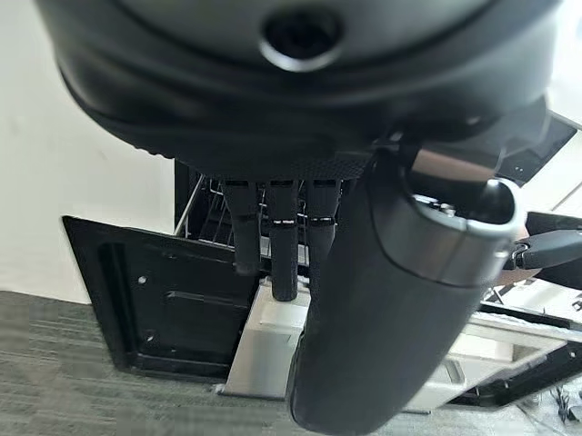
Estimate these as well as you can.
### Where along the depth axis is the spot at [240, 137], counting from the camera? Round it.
0.06 m

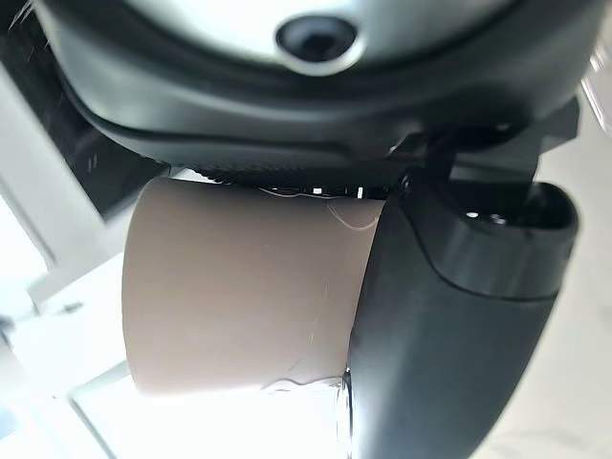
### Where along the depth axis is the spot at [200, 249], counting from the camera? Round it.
0.08 m

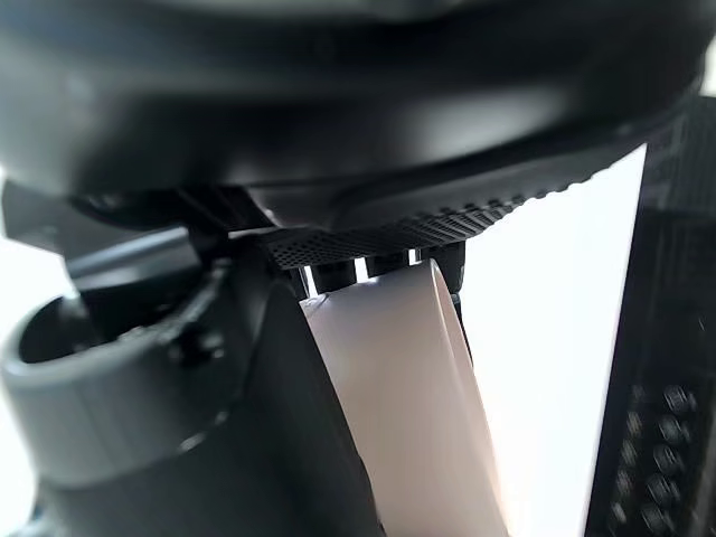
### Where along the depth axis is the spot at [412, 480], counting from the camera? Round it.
0.09 m

